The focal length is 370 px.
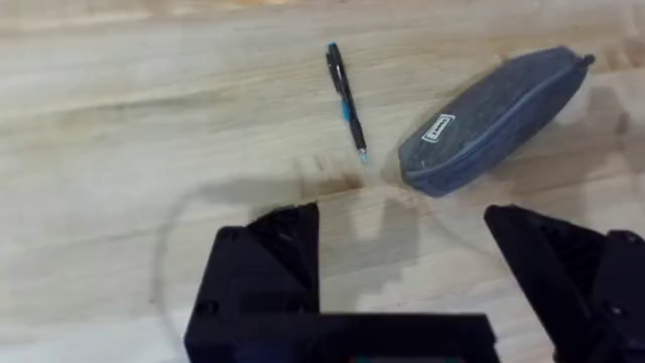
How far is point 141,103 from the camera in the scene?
1.320 ft

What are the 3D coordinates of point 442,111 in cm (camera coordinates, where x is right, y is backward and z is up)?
(14.1, -41.9, 8.4)

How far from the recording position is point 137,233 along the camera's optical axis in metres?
0.39

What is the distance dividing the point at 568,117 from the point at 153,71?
50.6cm

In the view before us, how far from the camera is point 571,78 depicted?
37.1 centimetres

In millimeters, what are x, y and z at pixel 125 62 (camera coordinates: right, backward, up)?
(-214, -404, 135)

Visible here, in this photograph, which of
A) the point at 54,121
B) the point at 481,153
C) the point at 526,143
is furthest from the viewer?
the point at 526,143

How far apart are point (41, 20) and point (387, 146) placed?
0.40 metres

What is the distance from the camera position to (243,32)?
423 millimetres

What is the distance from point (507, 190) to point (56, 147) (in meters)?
0.51

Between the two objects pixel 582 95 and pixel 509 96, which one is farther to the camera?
pixel 582 95

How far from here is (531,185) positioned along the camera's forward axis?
0.45 metres

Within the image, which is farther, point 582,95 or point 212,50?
point 582,95

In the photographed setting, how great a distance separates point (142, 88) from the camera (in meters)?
0.40

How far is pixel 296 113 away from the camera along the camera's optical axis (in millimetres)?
423

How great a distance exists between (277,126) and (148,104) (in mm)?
142

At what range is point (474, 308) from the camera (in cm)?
42.9

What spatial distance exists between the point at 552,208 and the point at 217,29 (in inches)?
17.93

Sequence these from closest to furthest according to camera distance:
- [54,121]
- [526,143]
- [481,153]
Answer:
[481,153] → [54,121] → [526,143]

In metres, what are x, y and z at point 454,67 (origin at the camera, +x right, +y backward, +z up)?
(0.166, -0.453, 0.146)

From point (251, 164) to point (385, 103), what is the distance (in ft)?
0.57

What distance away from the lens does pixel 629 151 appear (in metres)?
0.47
